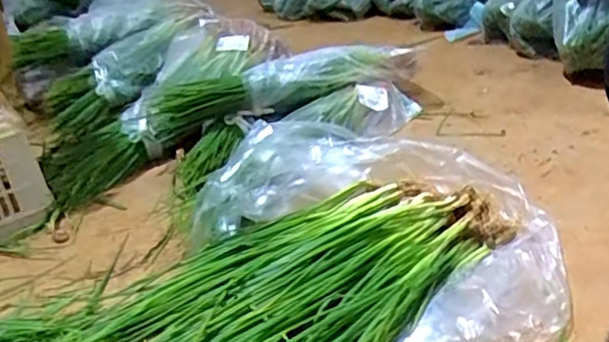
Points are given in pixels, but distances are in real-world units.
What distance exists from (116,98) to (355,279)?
89.3 centimetres

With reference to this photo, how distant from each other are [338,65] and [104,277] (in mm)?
609

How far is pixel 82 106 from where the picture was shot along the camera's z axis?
1360 mm

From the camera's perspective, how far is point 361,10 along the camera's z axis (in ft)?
6.266

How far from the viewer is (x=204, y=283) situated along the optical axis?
77.3 centimetres

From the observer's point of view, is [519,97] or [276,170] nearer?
[276,170]

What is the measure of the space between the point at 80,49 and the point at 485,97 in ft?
3.369

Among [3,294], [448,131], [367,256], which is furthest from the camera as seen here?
[448,131]

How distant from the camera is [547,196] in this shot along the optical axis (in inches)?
36.03

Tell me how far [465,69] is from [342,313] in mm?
924

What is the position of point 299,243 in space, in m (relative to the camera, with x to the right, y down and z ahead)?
(-0.007, 0.097, 0.797)

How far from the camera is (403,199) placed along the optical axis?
0.868 metres

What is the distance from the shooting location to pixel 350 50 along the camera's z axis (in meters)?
1.209

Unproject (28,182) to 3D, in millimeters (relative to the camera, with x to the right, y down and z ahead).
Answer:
(-490, 21, 1049)

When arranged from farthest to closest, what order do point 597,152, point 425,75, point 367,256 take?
point 425,75, point 597,152, point 367,256

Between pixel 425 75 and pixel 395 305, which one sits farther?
pixel 425 75

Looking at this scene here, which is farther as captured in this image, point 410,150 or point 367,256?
point 410,150

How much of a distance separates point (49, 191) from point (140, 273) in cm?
35.0

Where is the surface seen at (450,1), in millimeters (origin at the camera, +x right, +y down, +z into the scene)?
(419, -486, 1700)

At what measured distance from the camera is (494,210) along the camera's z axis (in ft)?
2.732

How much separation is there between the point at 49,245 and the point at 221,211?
1.166 ft

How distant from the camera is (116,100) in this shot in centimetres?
138.6

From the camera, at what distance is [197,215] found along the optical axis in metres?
0.858
